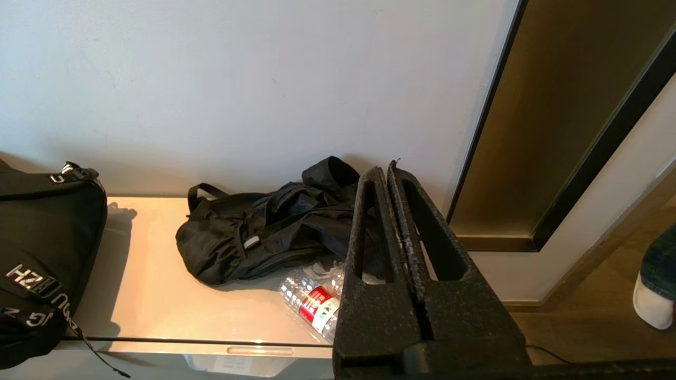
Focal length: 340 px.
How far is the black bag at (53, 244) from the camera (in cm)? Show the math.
Actual size ≈ 33.3 cm
Endpoints: (53, 173), (53, 348)
Apparent size = 348 − 173 = 175 px
Depth = focal length × actual size / apparent size = 340 × 33.3 / 175 = 64.7 cm
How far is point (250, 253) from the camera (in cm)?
65.9
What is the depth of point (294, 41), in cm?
56.2
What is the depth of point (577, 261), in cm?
111.5
